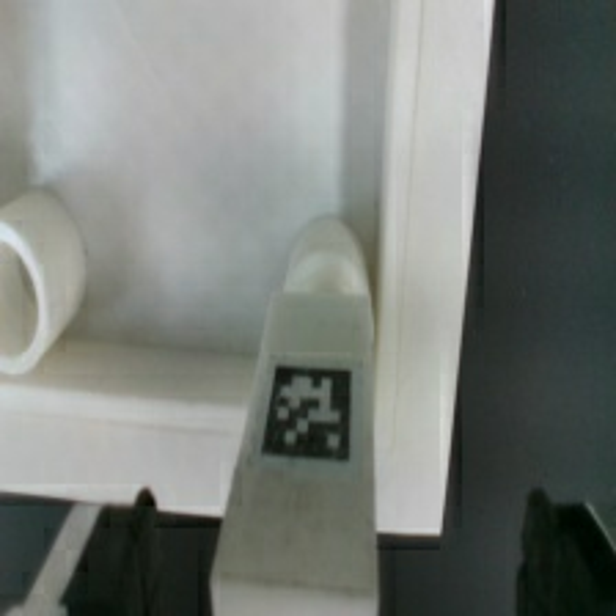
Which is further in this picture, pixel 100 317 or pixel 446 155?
pixel 100 317

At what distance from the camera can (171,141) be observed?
0.17 metres

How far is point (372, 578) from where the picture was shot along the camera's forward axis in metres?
0.08

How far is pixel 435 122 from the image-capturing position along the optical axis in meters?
0.14

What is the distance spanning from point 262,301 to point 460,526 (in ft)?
0.36

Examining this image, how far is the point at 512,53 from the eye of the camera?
0.16 m

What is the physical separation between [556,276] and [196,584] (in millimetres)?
186

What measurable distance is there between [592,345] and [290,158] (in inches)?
5.36

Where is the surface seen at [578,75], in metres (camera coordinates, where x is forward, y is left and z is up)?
(0.165, -0.101, 0.048)

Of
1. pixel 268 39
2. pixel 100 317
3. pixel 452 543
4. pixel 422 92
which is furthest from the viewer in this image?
pixel 452 543

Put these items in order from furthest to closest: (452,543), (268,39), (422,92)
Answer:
(452,543)
(268,39)
(422,92)

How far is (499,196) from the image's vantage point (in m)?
0.17

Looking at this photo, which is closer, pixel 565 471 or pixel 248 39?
pixel 248 39

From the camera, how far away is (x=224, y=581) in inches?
3.32

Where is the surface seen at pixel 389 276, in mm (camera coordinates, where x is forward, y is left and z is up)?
(152, -27, 5)

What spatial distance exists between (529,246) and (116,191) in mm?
169

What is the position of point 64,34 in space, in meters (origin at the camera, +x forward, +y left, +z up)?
(0.166, 0.094, 0.058)

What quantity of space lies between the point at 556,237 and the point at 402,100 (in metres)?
0.08

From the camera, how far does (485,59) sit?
138 millimetres

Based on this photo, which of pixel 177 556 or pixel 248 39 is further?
pixel 177 556

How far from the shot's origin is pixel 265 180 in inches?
6.85

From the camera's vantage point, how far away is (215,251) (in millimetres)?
181
